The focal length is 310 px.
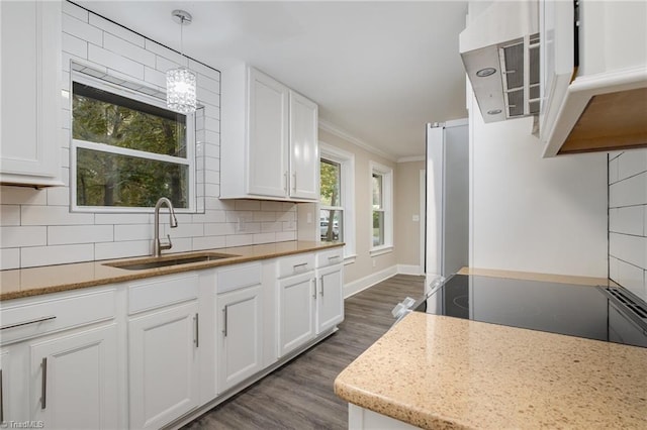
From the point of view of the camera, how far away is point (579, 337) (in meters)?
0.71

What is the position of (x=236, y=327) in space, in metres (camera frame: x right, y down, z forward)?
(-0.55, 0.71, 1.95)

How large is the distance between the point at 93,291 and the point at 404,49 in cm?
230

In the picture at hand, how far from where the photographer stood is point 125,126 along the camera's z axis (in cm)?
202

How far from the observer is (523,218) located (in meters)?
1.53

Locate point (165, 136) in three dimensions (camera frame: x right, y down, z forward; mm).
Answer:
(-1158, -574, 2266)

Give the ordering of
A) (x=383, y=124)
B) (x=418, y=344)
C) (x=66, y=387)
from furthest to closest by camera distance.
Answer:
(x=383, y=124), (x=66, y=387), (x=418, y=344)

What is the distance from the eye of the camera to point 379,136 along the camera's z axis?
14.9ft

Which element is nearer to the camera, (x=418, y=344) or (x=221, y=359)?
(x=418, y=344)

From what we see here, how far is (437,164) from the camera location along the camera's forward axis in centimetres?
203

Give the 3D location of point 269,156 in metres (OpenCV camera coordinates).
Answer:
(-0.45, -0.49, 2.60)

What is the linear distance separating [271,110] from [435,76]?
1.40 meters

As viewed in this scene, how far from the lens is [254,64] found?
2373mm

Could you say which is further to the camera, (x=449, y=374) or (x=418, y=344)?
(x=418, y=344)

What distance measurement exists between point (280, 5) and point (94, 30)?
1095 mm

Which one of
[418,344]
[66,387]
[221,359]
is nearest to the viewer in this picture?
[418,344]

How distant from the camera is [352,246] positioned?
14.9 feet

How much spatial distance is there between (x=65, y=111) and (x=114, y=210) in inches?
23.2

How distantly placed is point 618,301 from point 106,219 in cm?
240

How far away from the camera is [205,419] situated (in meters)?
1.76

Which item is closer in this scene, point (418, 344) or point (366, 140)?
point (418, 344)

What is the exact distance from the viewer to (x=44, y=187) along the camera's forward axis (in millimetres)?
1533

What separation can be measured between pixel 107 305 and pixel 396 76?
99.2 inches
